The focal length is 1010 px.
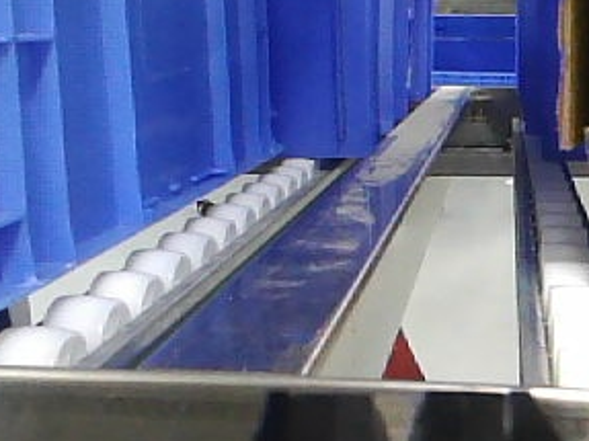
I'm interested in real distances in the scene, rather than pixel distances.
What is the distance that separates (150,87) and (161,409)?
0.851 feet

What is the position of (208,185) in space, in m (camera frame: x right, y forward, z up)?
(-0.044, 0.539, 0.018)

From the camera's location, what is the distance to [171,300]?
400 millimetres

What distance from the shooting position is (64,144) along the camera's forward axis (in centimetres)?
36.3

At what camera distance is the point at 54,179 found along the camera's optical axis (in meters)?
0.35

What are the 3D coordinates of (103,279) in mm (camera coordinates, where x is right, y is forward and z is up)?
(-73, 405, -23)

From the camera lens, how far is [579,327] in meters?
0.32

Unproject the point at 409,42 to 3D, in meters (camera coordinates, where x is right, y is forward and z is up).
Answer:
(0.099, 0.868, 0.153)

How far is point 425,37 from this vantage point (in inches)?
40.92

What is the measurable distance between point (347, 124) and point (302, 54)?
56mm

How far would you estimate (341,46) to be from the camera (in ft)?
2.24

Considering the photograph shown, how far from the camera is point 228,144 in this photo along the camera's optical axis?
57.2 centimetres

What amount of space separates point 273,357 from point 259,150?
35.8 cm

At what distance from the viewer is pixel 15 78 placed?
329 mm

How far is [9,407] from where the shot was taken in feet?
0.69
